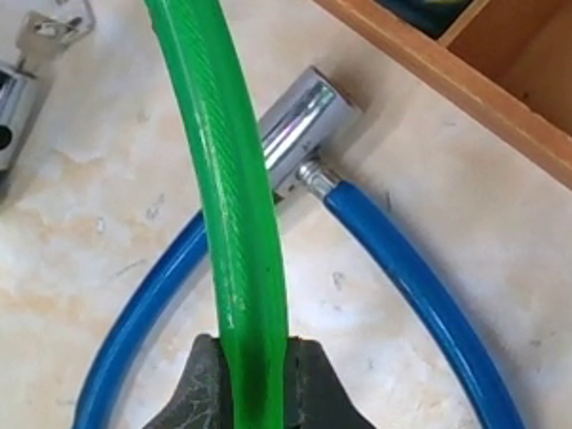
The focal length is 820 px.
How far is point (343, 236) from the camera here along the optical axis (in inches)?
11.15

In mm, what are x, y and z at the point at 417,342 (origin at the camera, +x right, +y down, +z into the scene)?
(43, 42, 267)

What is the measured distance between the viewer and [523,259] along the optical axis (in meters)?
0.258

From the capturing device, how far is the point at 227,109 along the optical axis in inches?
5.24

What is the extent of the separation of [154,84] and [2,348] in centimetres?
12.3

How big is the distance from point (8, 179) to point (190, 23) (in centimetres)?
23.6

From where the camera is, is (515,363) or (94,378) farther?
(94,378)

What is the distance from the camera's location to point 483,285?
26.2 cm

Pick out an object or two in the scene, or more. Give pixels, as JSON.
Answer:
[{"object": "green cable", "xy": [204, 103]}]

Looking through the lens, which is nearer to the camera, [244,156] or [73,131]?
[244,156]

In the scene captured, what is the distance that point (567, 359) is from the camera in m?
0.249

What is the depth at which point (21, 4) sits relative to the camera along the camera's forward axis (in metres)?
0.356

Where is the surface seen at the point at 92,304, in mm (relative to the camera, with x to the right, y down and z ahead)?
(-75, 35, 320)

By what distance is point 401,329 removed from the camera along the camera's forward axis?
0.270 meters

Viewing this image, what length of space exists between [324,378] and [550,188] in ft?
0.537

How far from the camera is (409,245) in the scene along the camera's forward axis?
263 millimetres

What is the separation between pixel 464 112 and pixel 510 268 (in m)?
0.053

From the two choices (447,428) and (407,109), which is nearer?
(447,428)
